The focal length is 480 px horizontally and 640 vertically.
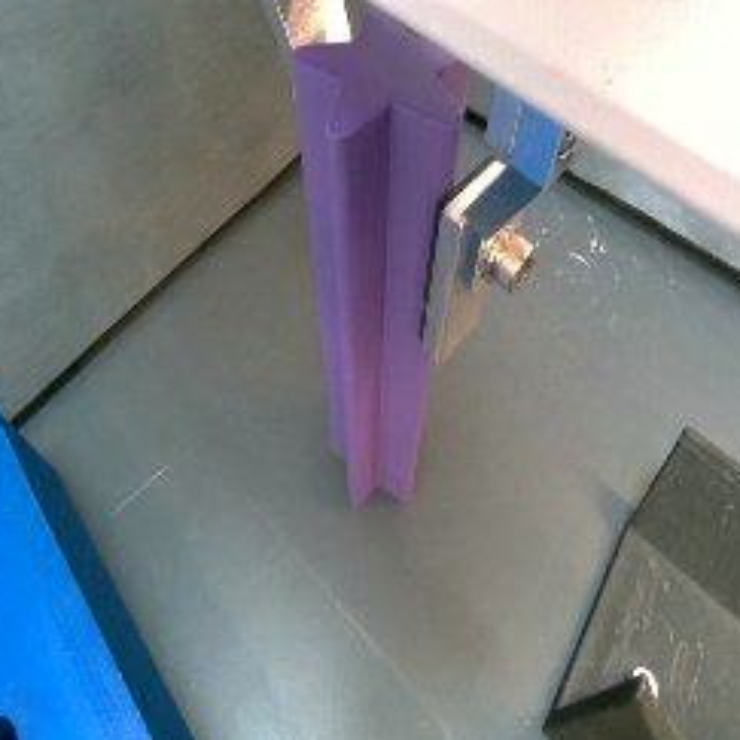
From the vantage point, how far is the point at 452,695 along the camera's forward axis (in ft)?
0.621

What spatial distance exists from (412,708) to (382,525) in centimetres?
5.7

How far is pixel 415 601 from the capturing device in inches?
8.04

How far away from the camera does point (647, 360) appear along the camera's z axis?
0.850 ft

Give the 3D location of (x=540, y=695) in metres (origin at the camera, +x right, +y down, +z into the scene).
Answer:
(0.068, 0.097, 0.190)

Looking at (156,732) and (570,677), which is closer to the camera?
(156,732)

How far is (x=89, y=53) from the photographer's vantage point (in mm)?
243

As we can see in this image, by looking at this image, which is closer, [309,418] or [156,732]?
[156,732]

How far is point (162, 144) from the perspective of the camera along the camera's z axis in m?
0.266

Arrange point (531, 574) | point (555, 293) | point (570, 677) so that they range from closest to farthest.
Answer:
point (570, 677) → point (531, 574) → point (555, 293)

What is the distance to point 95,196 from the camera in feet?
0.811

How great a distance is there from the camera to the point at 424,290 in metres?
0.144

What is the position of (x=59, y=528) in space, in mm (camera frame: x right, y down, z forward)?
(-116, 45, 174)

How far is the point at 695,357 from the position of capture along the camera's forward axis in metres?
0.260

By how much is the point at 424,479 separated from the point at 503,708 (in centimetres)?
7.8

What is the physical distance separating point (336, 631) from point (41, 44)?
254 millimetres

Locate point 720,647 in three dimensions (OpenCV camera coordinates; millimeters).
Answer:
(140, 83, 192)

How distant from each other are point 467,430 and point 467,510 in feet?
0.103

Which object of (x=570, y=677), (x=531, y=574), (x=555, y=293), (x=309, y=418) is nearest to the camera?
(x=570, y=677)

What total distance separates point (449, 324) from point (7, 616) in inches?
6.24

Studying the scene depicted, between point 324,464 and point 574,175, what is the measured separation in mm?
220

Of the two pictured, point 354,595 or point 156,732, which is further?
point 354,595

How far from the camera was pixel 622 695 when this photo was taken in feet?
0.429
